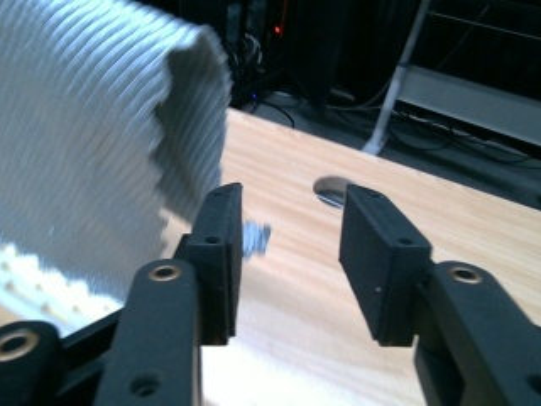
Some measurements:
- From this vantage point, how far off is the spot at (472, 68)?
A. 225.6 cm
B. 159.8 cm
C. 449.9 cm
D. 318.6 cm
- B. 159.8 cm
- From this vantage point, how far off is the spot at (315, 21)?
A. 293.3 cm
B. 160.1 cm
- B. 160.1 cm
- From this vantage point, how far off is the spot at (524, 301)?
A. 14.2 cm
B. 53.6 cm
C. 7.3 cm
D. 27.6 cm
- D. 27.6 cm
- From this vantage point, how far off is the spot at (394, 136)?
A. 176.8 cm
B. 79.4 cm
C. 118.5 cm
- A. 176.8 cm
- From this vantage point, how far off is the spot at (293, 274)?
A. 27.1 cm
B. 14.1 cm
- A. 27.1 cm
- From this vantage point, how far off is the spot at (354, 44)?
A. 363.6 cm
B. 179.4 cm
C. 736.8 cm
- B. 179.4 cm
